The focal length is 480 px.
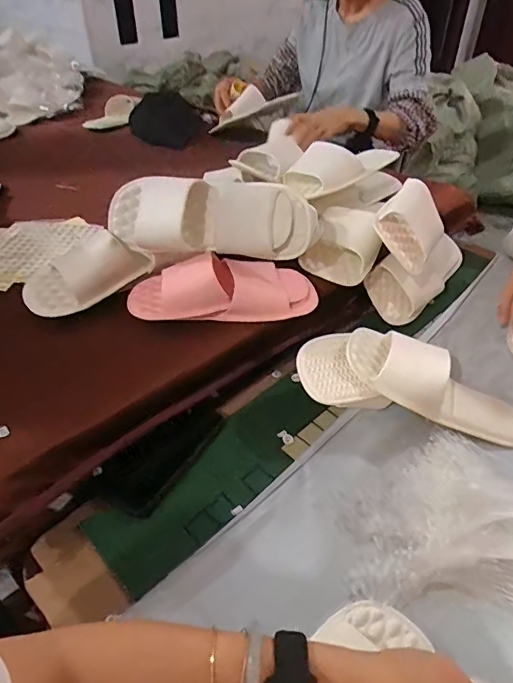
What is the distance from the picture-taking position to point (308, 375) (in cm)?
58.4

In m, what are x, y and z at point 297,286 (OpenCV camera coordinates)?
(0.054, -0.073, 0.633)

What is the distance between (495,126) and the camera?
7.470 feet

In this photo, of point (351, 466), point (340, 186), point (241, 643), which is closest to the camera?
point (241, 643)

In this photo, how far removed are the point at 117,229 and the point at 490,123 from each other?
2.258m

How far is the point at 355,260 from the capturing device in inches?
27.82

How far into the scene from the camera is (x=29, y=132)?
1.231 metres

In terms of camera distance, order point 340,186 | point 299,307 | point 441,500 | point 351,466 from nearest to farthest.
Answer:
point 441,500 < point 351,466 < point 299,307 < point 340,186

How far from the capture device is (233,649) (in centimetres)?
33.2

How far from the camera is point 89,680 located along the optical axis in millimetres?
309

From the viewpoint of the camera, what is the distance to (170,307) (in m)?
0.580

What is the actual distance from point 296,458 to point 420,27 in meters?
1.053

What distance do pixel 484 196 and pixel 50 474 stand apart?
8.665 feet

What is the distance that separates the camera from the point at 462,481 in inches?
20.59

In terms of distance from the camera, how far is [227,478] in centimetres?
56.5

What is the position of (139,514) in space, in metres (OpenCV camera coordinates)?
(-0.131, 0.194, 0.533)

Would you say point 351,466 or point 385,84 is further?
point 385,84

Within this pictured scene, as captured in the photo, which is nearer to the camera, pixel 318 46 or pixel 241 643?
pixel 241 643

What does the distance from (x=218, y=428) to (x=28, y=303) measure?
0.295 meters

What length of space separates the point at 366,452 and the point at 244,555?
0.636 feet

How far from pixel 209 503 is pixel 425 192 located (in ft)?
1.800

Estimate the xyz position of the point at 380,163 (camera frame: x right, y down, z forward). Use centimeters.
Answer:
(20.6, -29.7, 79.2)

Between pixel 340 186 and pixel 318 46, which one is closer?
pixel 340 186
